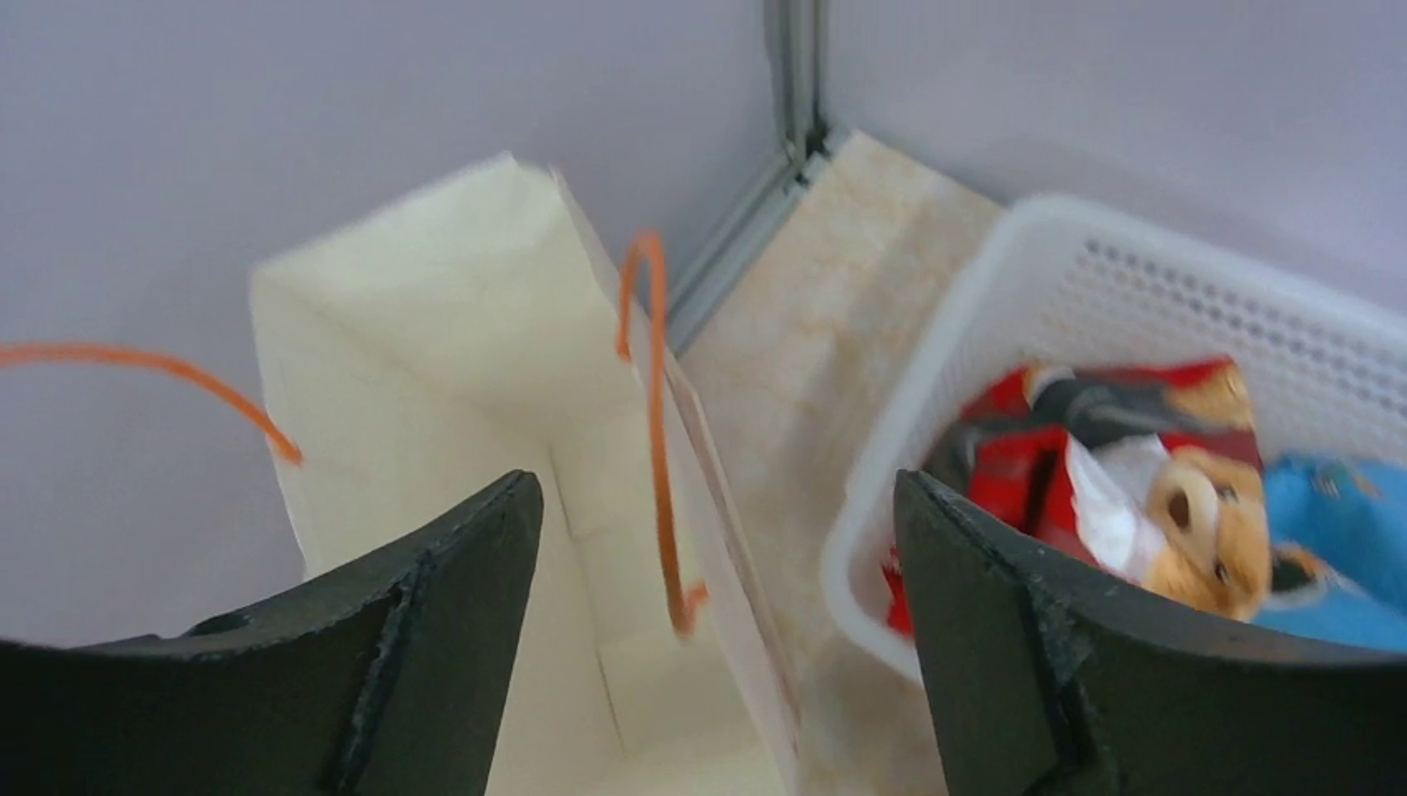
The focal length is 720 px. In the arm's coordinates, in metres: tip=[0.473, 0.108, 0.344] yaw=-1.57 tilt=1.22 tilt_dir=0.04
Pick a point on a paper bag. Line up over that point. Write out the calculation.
Paper bag: at (447, 373)
Where the gripper would land: (768, 604)
Offset right in the image ≈ -0.145 m
Offset up in the image ≈ 0.096 m
Image right, in the arm's axes = (cos(yaw), sin(yaw)) = (cos(-1.57), sin(-1.57)) = (0.001, -1.000)
Image up, in the arm's axes = (-sin(yaw), cos(yaw)) = (1.000, 0.001)
Move = offset right × image right + offset up × image up = -0.145 × (0.001, -1.000) + 0.096 × (1.000, 0.001) = (0.096, 0.145) m
Target = tip + move = (0.473, 0.108) + (0.096, 0.145) = (0.569, 0.253) m
Length of the move = √(0.096² + 0.145²) = 0.174 m
Lined up already (within 0.02 m)? 0.174 ≥ 0.02, so no
